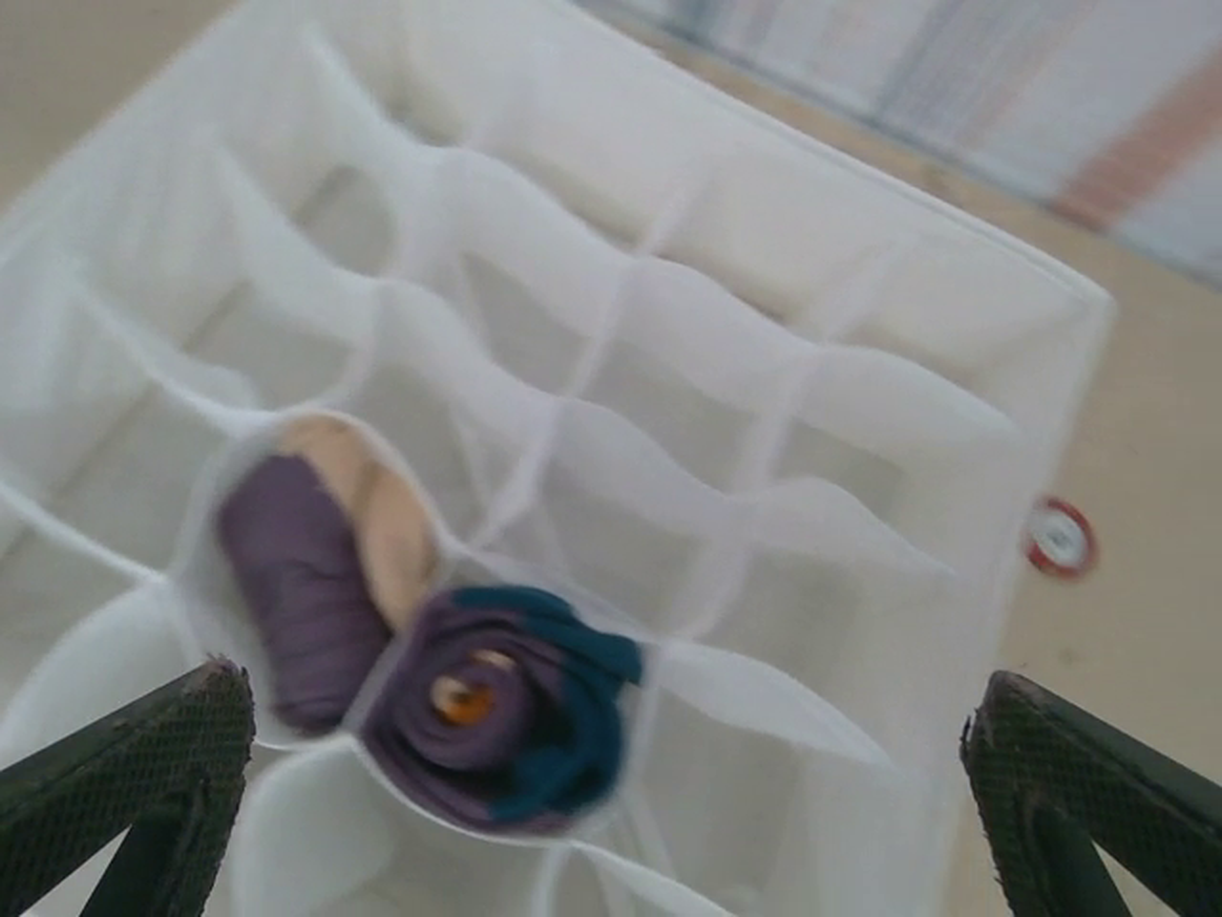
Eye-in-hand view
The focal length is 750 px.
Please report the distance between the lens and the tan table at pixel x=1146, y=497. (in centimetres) 38 cm.
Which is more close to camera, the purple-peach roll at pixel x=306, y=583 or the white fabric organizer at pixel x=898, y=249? The purple-peach roll.
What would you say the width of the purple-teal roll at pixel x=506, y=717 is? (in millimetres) 72 mm.
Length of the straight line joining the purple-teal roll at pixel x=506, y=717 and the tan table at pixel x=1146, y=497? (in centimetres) 35 cm.
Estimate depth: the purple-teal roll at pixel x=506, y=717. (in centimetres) 21 cm.
